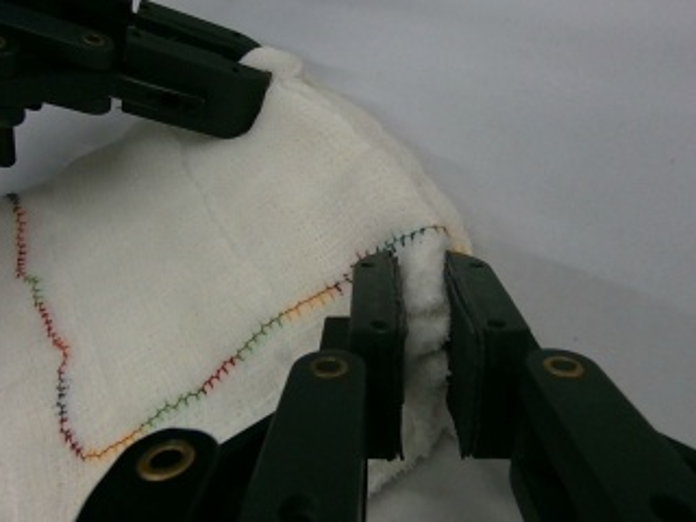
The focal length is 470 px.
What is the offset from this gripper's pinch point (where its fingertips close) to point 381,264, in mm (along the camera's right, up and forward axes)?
(-9, 6, -22)

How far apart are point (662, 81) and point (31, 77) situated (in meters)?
0.160

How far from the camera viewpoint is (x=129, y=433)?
0.102 metres

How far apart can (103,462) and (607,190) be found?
132 millimetres

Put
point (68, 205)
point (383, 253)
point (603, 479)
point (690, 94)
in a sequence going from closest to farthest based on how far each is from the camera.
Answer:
point (603, 479) < point (383, 253) < point (690, 94) < point (68, 205)

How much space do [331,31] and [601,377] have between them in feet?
0.527

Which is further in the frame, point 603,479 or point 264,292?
point 264,292

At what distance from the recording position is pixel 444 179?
0.134 metres

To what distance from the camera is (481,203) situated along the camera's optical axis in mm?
126

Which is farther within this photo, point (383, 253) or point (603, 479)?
point (383, 253)

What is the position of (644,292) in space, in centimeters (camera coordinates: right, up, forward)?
(6.7, -0.7, 10.2)

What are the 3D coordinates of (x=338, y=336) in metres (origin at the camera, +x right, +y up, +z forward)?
(-0.002, -0.013, 0.082)

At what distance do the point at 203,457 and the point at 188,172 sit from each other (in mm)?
111

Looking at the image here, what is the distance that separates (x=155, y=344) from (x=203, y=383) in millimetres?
19

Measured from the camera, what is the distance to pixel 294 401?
0.061 m

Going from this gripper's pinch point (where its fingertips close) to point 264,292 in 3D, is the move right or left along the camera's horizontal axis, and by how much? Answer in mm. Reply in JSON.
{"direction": "left", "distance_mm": 34}

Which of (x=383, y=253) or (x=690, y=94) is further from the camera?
(x=690, y=94)

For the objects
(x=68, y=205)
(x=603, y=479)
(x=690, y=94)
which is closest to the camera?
(x=603, y=479)

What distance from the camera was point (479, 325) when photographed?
7.0 cm

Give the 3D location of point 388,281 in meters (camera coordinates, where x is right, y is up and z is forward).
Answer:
(0.007, -0.004, 0.084)

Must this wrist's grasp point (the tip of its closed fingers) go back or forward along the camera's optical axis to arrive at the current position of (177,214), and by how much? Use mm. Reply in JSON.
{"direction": "forward", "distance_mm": 28}

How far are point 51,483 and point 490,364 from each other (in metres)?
0.097

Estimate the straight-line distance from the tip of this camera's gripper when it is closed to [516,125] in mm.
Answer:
60

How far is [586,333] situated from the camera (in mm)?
103

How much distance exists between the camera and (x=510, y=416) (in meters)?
0.071

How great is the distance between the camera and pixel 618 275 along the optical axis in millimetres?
106

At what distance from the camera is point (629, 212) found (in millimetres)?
111
